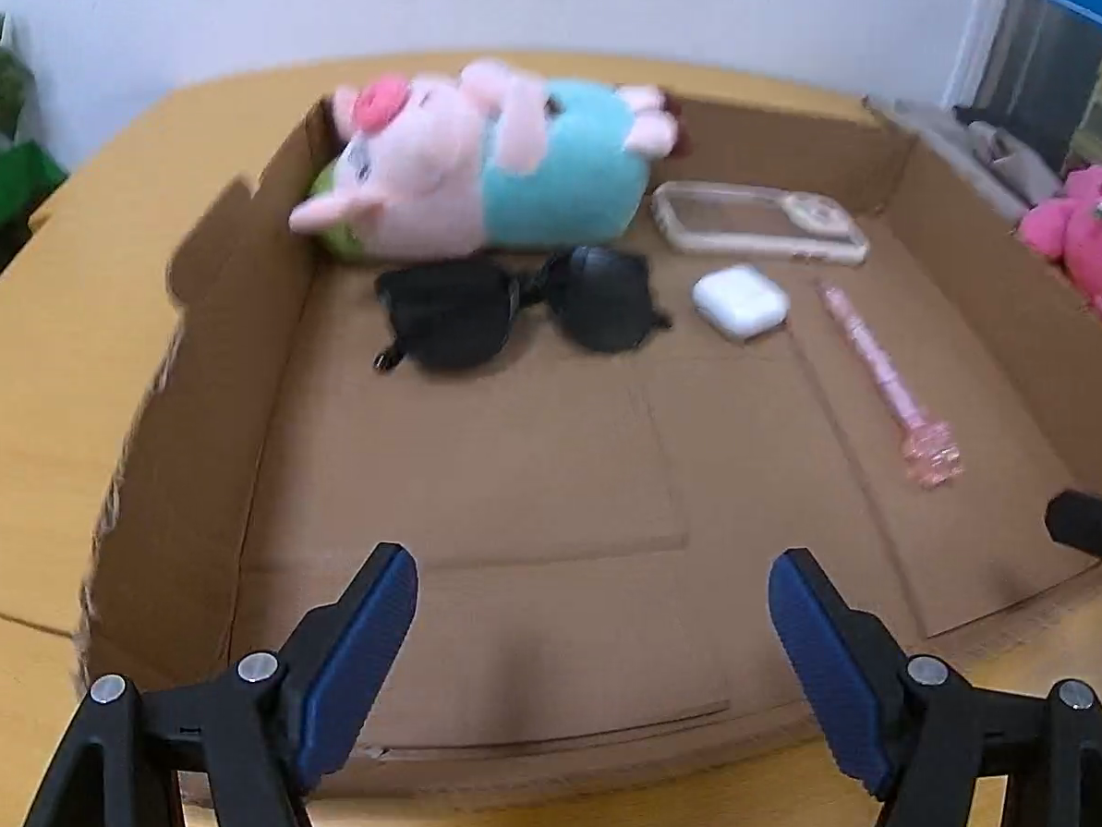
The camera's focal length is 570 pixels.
Let me know whether the white earbud case exceeds 70mm in width.
(A) Yes
(B) No
-> B
Which one's further back, the pink pen or the shallow cardboard box?
(A) the shallow cardboard box
(B) the pink pen
-> B
Tell me the distance between the white earbud case at pixel (x=739, y=301) and the teal shirt at pixel (x=494, y=178).
(A) 63mm
(B) 135mm
-> B
